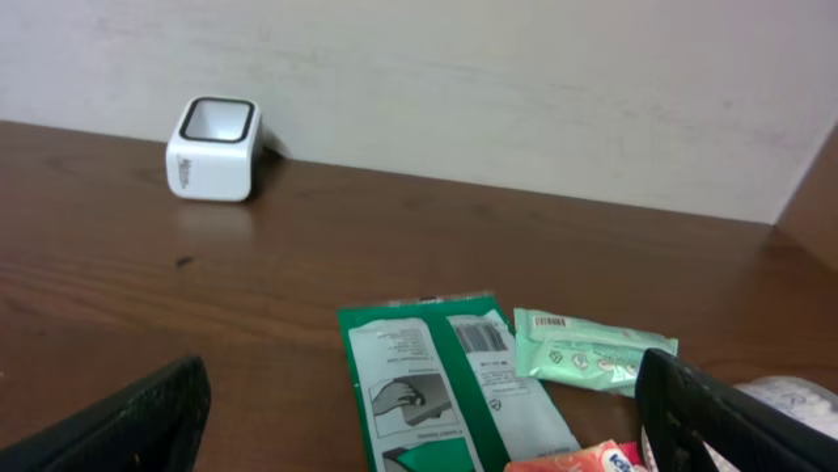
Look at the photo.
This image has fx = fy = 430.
Could you work out how far sideways the hand needs to shift to line up with the green pack near [455, 417]? A rough figure will do. Spell it out. -> Right twenty-four millimetres.
What's the approach-axis offset to the pale green wipes packet from the fingertips? A rough figure will do. Spell it out. -> One hundred seventy-eight millimetres.
Is the pale green wipes packet on the left or right of the gripper as seen in the photo? -> Right.
Teleop check — nudging the hand 100 millimetres forward, would it still be short of the green pack near [455, 417]? (yes/no) -> Yes.
What's the end-effector-frame vertical offset between the gripper's line and the green pack near [455, 417]? A rough figure will do. Spell it out. -> Down one hundred forty-three millimetres.
